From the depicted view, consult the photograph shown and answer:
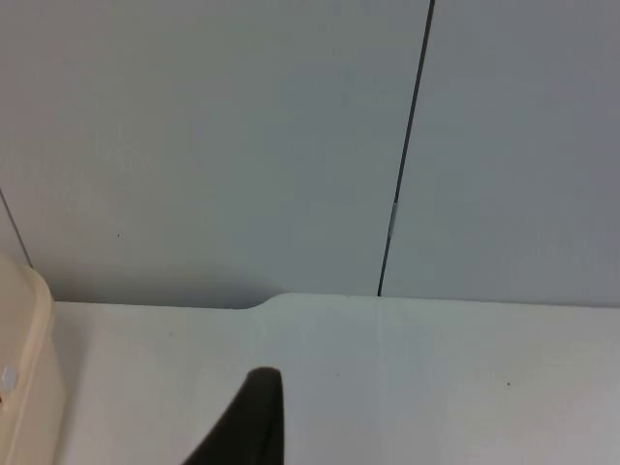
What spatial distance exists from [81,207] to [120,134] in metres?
0.113

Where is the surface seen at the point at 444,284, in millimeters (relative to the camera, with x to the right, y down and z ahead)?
(156, 40, 680)

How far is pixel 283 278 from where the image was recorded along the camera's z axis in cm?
68.0

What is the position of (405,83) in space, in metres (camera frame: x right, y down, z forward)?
(0.078, -0.135, 0.481)

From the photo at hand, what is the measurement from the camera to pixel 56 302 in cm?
68.5

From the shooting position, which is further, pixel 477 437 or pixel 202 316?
pixel 202 316

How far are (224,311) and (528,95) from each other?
1.287 feet

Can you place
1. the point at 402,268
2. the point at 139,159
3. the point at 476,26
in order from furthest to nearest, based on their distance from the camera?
the point at 402,268 → the point at 139,159 → the point at 476,26

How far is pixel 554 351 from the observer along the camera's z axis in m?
0.654

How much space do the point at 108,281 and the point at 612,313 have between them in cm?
59.1

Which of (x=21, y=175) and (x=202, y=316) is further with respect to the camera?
(x=202, y=316)

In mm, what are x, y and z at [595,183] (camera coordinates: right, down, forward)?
(268, -62, 558)

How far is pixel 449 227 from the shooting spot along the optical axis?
608 mm

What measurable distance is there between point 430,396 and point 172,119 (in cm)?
36.9

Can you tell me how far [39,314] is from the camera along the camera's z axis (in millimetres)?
491

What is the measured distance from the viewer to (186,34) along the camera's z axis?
1.491 ft

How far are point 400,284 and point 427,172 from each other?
17.1 cm

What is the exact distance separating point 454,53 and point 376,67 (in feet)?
0.199

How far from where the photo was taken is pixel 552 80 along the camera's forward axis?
1.561ft

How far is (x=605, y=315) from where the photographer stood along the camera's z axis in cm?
69.5

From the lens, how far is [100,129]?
0.526m

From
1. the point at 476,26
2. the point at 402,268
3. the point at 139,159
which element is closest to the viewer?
the point at 476,26

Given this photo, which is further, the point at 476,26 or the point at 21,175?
the point at 21,175
